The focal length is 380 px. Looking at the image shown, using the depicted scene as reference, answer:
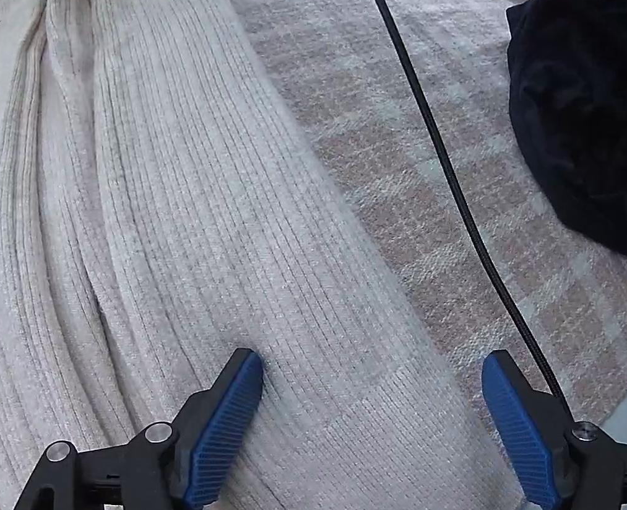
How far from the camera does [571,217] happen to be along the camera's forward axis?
192mm

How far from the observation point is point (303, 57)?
226 millimetres

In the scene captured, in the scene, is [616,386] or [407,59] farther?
[407,59]

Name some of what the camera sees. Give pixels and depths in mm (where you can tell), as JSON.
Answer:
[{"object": "cream ribbed sweater", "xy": [181, 205], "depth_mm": 169}, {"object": "pink checked blanket", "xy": [354, 93], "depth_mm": 218}, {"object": "crumpled dark garment", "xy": [619, 131]}]

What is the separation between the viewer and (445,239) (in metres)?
0.189

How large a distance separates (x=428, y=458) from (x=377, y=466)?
23 millimetres

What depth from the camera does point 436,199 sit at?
0.644 ft

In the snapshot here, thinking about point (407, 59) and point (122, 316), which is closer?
point (122, 316)

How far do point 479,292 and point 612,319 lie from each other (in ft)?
0.338

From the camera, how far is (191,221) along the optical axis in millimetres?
167

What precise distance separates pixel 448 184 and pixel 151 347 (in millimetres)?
172

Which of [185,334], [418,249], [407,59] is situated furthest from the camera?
[407,59]

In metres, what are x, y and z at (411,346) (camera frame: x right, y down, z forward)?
(0.042, 0.040, 0.159)

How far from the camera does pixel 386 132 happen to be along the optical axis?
0.687 feet

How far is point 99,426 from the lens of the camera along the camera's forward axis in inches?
5.20

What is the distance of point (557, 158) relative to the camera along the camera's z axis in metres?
0.185

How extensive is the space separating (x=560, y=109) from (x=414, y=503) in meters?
0.231

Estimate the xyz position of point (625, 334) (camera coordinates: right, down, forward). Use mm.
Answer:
(197, 54, 178)
